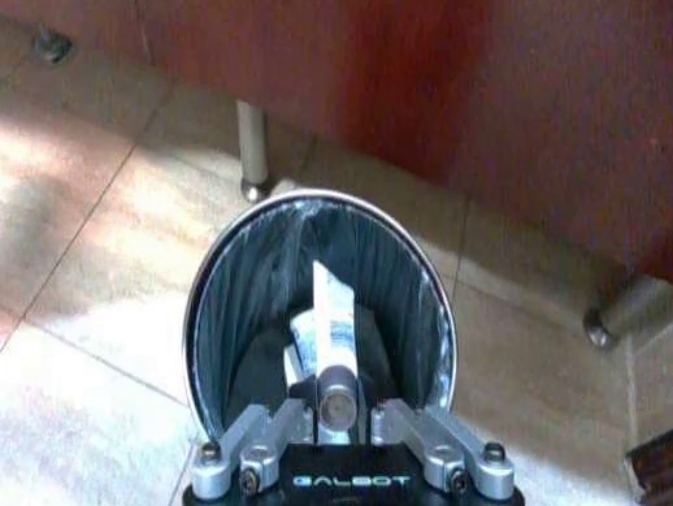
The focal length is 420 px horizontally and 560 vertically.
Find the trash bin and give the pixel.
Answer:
[222,316]

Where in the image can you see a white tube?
(326, 331)

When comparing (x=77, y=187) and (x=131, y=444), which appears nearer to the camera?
(x=131, y=444)

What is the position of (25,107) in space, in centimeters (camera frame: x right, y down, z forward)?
(-57.4, -20.2, 75.3)

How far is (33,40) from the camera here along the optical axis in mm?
823

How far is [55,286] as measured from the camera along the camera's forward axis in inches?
24.40

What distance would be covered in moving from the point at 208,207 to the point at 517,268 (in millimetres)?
535

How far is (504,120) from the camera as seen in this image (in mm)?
466

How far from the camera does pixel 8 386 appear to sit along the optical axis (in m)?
0.553

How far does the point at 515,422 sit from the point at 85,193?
737 millimetres

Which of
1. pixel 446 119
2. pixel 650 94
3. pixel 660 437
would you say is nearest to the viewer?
pixel 650 94

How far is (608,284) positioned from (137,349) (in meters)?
0.773

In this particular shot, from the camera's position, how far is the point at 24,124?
2.415 feet

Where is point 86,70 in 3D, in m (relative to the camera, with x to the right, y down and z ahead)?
(-0.490, -0.267, 0.807)

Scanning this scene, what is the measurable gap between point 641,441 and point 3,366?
35.86 inches

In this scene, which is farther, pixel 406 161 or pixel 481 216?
pixel 481 216

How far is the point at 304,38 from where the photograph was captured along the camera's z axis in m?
0.476

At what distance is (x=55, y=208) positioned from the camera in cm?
67.4

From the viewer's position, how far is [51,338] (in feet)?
1.926
